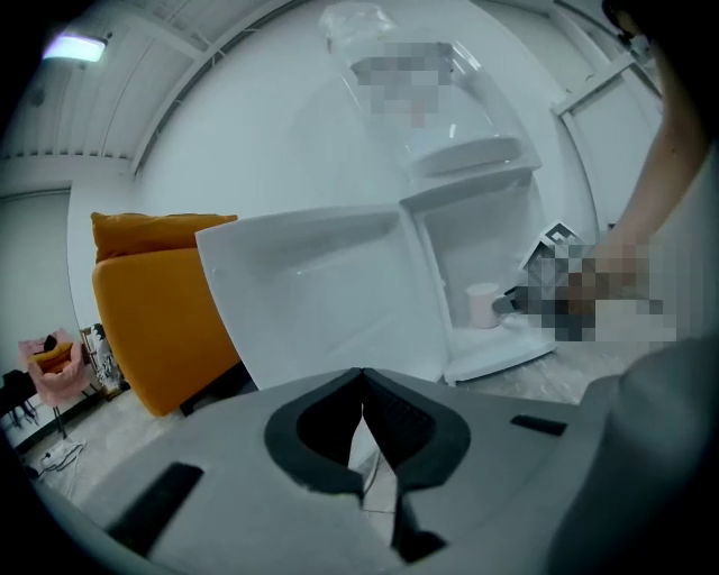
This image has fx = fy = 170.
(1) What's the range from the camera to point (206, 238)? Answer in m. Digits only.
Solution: 0.116
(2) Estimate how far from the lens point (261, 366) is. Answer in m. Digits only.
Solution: 0.139
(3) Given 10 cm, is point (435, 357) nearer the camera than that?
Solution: no
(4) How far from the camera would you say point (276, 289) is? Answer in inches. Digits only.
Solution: 6.4
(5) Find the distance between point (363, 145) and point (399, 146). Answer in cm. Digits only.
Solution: 44.3
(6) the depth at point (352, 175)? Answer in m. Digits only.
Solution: 0.602
